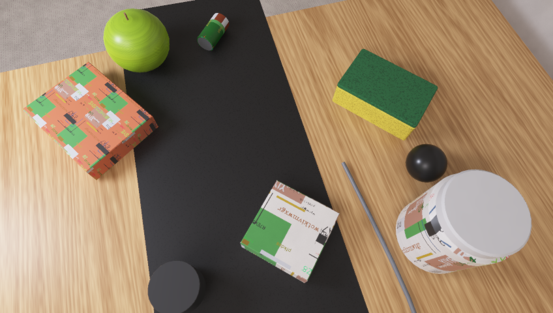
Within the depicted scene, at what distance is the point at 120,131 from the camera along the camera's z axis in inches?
16.36

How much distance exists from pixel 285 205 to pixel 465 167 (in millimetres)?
242

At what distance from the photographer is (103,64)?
0.489 m

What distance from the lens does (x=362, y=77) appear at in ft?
1.464

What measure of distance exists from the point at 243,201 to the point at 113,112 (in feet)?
0.637

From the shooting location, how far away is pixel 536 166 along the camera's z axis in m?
0.450

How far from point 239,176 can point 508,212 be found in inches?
11.02

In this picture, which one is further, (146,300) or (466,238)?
(146,300)

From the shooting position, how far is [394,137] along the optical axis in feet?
1.506

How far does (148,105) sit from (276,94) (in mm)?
172

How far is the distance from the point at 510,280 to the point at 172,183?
405 millimetres

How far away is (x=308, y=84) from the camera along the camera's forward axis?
1.603 ft

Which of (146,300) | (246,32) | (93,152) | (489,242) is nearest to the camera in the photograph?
(489,242)

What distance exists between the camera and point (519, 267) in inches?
15.61

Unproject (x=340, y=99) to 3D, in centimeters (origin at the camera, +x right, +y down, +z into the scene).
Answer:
(8.5, -7.6, 46.3)

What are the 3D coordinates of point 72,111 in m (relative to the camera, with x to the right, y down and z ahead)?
(-0.249, -0.055, 0.424)

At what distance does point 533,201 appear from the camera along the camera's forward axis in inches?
16.93

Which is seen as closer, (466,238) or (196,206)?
(466,238)

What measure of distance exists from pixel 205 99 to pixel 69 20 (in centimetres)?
164.1

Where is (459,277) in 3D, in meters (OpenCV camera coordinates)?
(0.205, 0.136, 0.390)

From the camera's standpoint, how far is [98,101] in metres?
0.431

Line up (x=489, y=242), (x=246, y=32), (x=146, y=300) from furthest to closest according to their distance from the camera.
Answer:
(x=246, y=32) → (x=146, y=300) → (x=489, y=242)

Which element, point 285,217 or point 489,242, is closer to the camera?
point 489,242
